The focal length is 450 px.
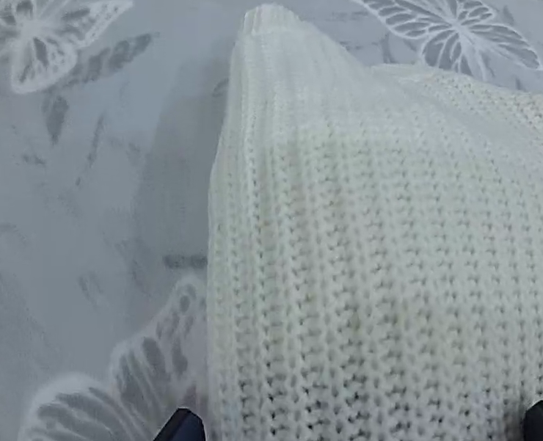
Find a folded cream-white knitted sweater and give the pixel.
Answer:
(436, 321)

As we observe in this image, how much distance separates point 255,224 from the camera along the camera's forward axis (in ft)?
0.432

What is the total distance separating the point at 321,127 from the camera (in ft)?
0.476

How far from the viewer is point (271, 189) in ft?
0.443

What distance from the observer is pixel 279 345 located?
115 mm

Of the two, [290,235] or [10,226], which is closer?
[290,235]

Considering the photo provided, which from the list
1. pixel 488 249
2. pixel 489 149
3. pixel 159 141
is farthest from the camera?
pixel 159 141

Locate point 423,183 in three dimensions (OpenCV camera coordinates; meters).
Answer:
(0.047, -0.012, 0.136)

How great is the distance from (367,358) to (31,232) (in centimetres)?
14.5

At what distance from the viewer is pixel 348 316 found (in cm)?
11.5

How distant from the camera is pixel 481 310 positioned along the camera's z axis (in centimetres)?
11.8

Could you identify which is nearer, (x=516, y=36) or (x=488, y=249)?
(x=488, y=249)

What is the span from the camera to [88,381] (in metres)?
0.148

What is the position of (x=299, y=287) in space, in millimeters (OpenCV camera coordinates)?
(7, 18, 121)

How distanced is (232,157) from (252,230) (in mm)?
28

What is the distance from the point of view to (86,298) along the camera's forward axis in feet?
0.533

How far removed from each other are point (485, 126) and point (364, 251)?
8.9cm

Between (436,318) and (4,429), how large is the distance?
6.20 inches
